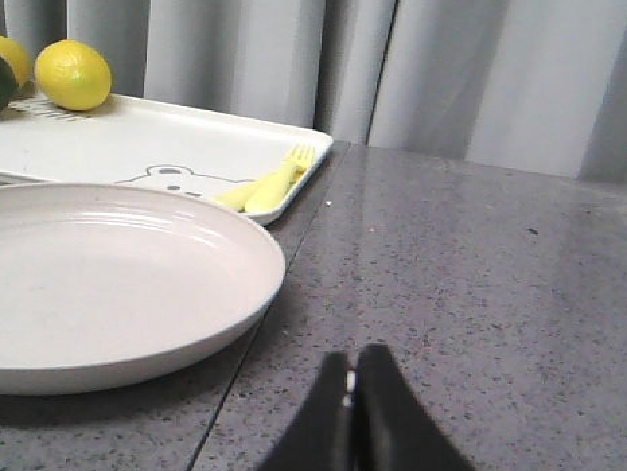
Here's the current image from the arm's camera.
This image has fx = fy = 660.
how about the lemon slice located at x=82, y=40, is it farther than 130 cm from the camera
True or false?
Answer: I can't see the lemon slice here.
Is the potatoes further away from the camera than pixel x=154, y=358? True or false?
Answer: I'd need a view that shows the potatoes, and this one doesn't.
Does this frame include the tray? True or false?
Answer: True
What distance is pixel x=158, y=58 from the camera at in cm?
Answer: That's 69.3 cm.
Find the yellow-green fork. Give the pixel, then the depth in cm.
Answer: x=271, y=186, 49.8 cm
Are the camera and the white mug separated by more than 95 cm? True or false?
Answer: I can't tell, because I don't see any white mug.
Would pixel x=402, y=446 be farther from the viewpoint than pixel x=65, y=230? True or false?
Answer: False
